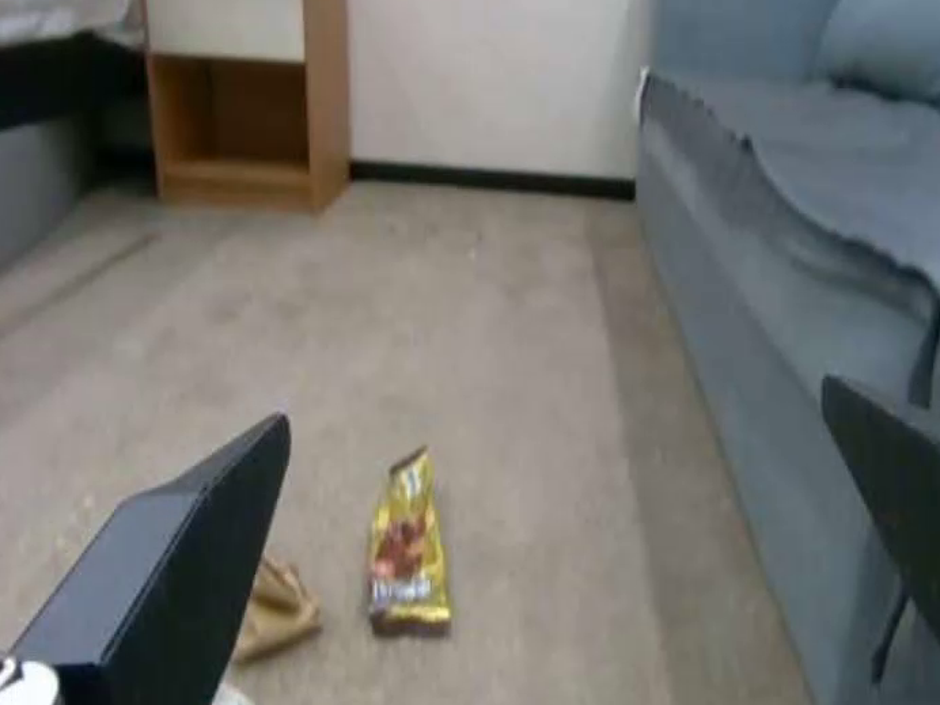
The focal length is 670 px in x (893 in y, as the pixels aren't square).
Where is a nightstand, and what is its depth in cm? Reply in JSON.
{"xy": [247, 82], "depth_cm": 183.7}
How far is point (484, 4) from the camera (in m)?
1.800
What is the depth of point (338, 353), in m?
1.044
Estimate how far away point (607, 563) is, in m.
0.687
